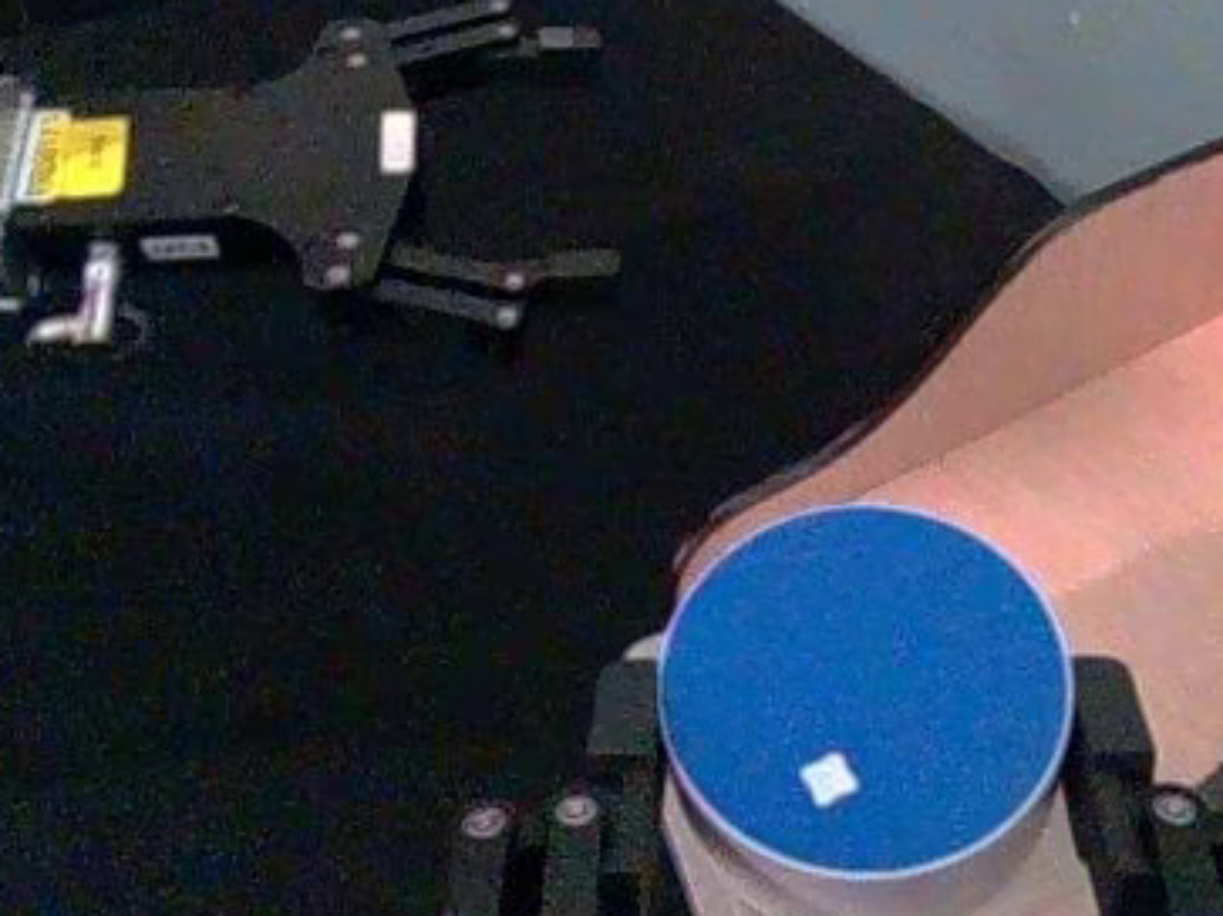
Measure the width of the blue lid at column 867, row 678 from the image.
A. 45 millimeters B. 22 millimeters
A
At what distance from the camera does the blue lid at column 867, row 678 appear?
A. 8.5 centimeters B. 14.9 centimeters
B
